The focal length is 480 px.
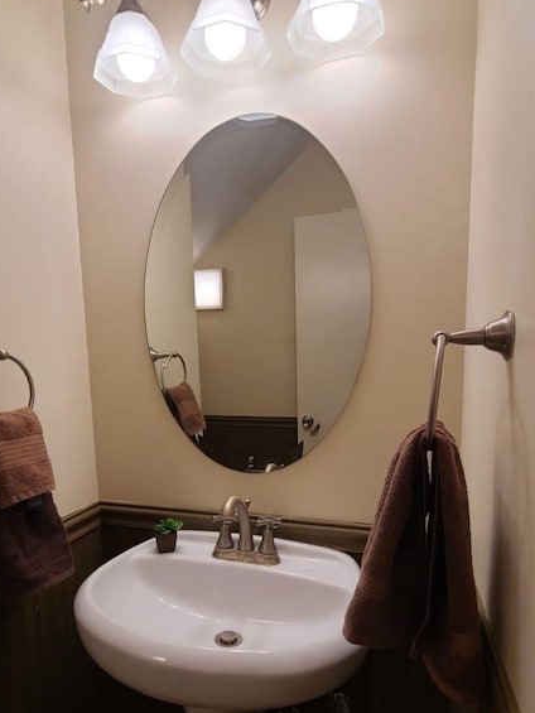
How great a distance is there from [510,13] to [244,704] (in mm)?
1111

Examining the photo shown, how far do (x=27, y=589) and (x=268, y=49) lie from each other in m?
1.28

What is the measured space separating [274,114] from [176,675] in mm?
1193

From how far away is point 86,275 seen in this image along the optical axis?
1337 millimetres

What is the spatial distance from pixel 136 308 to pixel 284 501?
647 mm

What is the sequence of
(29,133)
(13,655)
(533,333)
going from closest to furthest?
(533,333) < (13,655) < (29,133)

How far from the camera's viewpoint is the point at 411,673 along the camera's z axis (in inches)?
42.8

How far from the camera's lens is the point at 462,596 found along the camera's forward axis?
2.03ft

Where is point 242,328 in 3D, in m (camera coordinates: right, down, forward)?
(-0.07, -0.06, 1.24)

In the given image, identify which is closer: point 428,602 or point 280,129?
point 428,602

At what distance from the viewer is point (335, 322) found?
1180 mm

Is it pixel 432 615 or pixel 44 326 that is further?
pixel 44 326

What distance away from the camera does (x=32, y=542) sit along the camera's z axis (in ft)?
2.99

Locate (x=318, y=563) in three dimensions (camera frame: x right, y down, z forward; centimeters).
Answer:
(12, 49, 108)

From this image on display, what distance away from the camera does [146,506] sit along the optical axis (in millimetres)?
1297

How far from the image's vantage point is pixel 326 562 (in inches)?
42.7

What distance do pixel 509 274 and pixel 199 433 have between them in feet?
2.68

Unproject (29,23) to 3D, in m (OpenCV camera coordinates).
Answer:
(-0.56, -0.77, 1.20)

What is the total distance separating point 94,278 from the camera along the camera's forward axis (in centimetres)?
133

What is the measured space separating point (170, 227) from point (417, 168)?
0.60 m

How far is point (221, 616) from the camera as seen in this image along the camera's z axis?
104 centimetres

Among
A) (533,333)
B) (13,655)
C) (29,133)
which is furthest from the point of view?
(29,133)

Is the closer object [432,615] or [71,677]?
[432,615]
